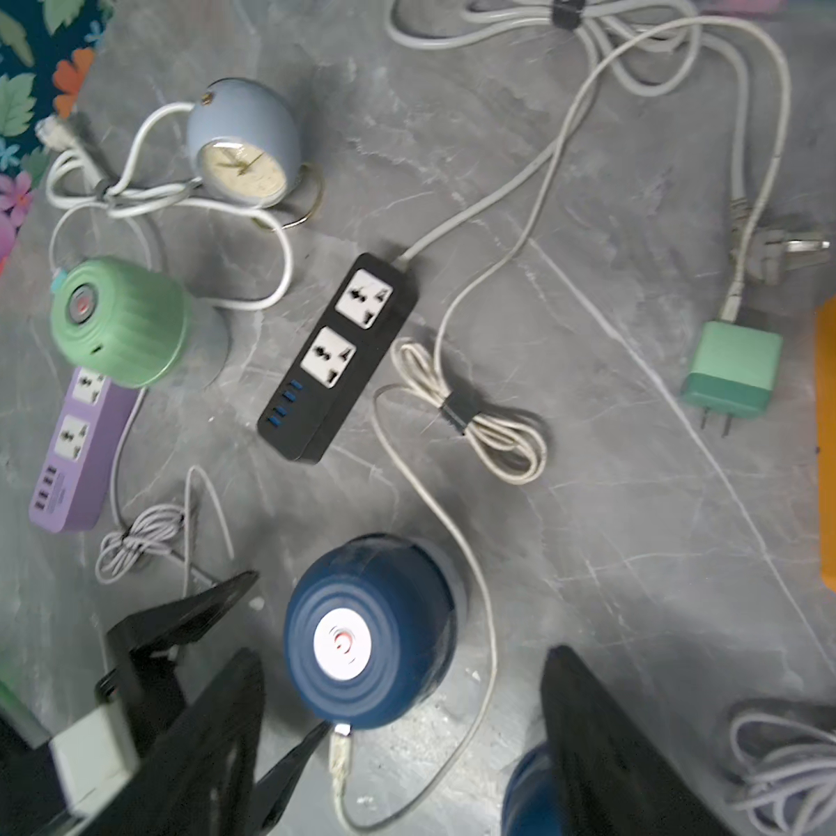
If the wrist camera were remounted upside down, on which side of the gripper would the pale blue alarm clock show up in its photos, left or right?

Right.

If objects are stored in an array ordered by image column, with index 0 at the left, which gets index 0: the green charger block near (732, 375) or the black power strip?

The black power strip.

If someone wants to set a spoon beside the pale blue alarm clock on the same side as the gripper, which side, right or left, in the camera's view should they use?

Right.

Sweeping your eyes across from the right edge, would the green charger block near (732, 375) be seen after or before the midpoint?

Before.

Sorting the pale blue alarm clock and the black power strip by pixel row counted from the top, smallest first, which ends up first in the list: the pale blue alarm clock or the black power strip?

The pale blue alarm clock.

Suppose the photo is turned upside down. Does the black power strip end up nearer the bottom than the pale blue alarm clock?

No.

